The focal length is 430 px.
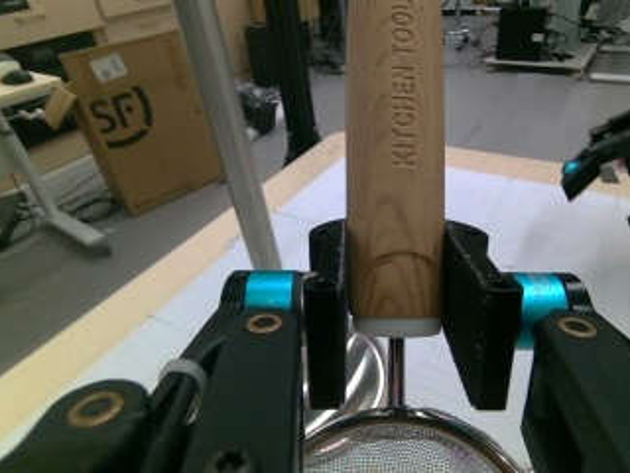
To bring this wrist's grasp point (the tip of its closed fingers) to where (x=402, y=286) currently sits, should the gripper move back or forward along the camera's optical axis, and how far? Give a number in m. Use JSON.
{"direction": "back", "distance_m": 0.029}

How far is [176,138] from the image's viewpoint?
1876 millimetres

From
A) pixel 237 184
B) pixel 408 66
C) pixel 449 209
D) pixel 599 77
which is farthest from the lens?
pixel 599 77

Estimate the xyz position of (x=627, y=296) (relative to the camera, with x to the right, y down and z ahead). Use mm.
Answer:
(288, 56, 368)

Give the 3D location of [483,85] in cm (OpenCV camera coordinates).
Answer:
(111.5, -99.7, 273.1)

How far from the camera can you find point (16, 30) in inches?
84.27

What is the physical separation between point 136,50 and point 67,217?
2.358 feet

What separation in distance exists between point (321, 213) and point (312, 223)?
25 mm

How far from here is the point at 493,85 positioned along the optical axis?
273.5cm

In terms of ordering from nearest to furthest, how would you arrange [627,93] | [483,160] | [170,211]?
[483,160] < [170,211] < [627,93]

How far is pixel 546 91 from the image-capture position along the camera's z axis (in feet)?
8.339

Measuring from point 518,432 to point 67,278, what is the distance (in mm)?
1650

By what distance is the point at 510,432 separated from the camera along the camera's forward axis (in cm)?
28.7

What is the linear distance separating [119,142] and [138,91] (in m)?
0.214

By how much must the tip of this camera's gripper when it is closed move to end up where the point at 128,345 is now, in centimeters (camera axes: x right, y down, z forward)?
(-18.9, 9.3, 29.5)

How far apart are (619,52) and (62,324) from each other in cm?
390.7

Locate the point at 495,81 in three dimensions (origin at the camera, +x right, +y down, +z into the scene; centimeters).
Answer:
(121.7, -104.4, 277.7)

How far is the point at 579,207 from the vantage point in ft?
1.600

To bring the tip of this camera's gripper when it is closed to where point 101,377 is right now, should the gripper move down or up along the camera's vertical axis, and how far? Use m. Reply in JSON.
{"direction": "down", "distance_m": 0.113}

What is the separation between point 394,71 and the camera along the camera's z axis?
0.088 meters

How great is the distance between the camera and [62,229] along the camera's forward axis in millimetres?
1761

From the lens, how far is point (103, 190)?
7.029 feet

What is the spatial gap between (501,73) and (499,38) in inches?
9.22

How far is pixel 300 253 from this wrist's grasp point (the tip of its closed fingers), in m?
0.376

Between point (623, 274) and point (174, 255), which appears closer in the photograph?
point (623, 274)

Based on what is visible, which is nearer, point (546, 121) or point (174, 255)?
point (174, 255)

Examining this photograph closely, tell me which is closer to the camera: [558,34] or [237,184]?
[237,184]
